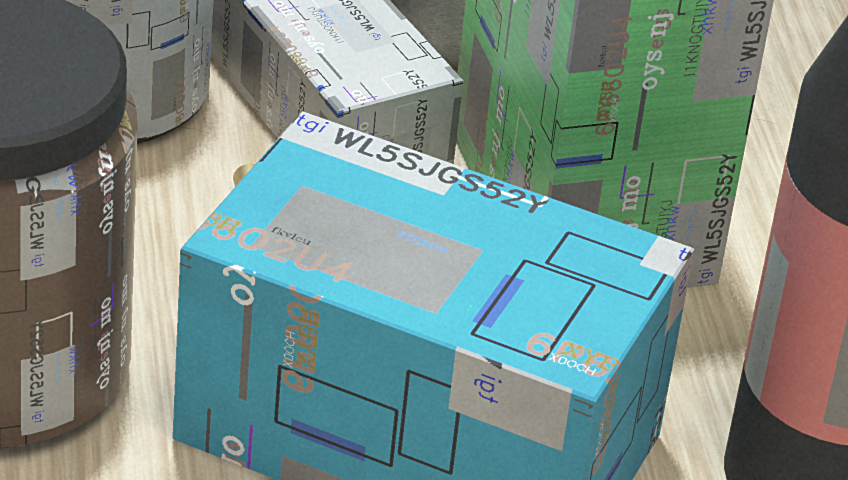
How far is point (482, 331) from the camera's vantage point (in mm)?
784

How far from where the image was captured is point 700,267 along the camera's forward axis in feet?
3.016

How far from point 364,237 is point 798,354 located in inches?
4.98

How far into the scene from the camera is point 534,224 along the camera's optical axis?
82.2 cm

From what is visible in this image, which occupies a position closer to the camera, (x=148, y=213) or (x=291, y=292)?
(x=291, y=292)

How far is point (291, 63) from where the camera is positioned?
941 millimetres

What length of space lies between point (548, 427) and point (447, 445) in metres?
0.035

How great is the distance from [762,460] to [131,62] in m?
0.250

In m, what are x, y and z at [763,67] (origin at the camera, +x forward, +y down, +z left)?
(1.025, -0.062, -0.122)

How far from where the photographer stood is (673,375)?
89.0 cm

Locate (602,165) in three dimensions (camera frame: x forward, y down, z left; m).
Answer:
(0.879, -0.023, -0.055)

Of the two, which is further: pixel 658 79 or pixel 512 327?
pixel 658 79

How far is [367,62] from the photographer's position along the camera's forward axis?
0.940 metres

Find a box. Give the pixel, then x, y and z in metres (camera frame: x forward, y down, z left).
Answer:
(419, 322), at (0.784, 0.023, 0.001)

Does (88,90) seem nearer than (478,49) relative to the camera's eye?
Yes

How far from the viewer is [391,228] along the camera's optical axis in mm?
815

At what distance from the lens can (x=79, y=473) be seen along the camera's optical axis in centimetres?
83.4

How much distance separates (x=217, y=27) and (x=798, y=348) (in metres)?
0.278
